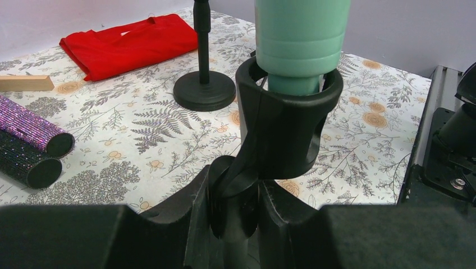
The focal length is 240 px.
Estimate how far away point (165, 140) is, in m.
0.34
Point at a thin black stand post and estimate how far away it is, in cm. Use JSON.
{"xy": [204, 89], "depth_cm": 40.9}
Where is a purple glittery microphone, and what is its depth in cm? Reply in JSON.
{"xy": [27, 126], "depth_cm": 29.8}
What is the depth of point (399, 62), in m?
0.61
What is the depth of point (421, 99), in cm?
45.8
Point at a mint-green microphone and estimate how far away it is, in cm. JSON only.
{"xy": [300, 25], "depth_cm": 7.5}
